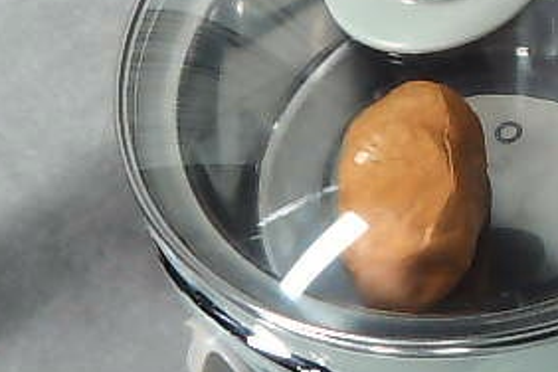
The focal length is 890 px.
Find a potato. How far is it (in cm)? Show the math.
Location: (414, 155)
Edges: (339, 196), (489, 196)
Apparent size = 489 − 339 = 150 px
Real size ≈ 5.8 cm
Depth = focal length × real size ÷ apparent size = 890 × 5.8 ÷ 150 = 34.4 cm
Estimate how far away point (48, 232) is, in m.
0.50
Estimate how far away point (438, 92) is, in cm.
33.9
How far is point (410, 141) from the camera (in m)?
0.33
